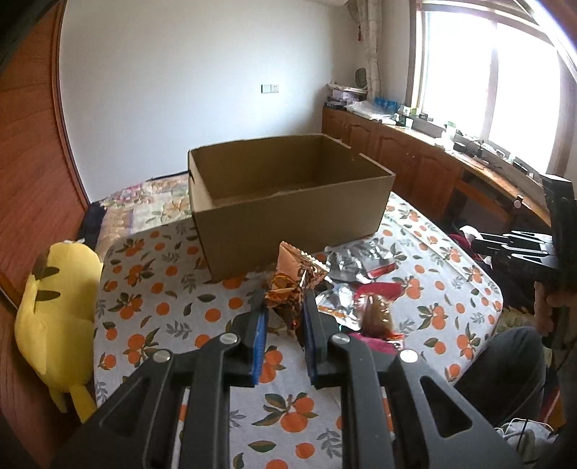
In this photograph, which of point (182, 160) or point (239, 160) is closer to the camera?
point (239, 160)

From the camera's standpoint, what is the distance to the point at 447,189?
3.723ft

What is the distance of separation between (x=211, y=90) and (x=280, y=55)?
2.338ft

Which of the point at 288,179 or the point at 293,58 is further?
the point at 293,58

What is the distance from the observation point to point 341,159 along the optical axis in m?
0.43

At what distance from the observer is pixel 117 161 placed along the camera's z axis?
4.801 feet

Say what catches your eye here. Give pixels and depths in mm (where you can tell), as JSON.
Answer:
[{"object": "orange-gold foil snack packet", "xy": [296, 278], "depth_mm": 118}, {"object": "open cardboard box", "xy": [289, 217], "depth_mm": 279}, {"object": "yellow plush toy", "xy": [54, 310]}]

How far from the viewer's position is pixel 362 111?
160.5cm

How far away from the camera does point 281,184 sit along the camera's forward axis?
0.51 metres

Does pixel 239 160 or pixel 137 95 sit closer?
pixel 239 160

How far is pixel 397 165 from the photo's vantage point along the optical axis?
147.3 centimetres

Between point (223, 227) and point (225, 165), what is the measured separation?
0.23 m

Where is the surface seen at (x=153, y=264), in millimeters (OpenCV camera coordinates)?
(-223, 42, 321)

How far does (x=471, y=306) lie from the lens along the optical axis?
0.27m

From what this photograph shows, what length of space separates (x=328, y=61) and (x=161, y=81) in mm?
1606

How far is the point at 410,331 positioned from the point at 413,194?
1.48 metres

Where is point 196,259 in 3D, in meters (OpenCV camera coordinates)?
(-0.145, 0.033, 0.335)

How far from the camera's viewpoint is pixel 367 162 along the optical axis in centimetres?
36.9
